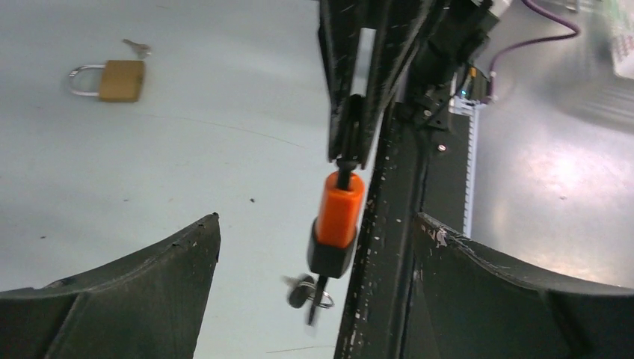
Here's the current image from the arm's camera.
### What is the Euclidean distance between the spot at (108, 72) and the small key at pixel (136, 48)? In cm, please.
6.3 centimetres

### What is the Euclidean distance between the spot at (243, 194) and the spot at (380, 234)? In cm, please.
18.4 centimetres

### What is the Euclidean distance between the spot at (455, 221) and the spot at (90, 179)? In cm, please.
47.6 centimetres

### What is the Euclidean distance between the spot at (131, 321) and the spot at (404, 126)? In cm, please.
44.6 centimetres

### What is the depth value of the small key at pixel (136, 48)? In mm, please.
488 millimetres

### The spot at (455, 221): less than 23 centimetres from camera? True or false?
false

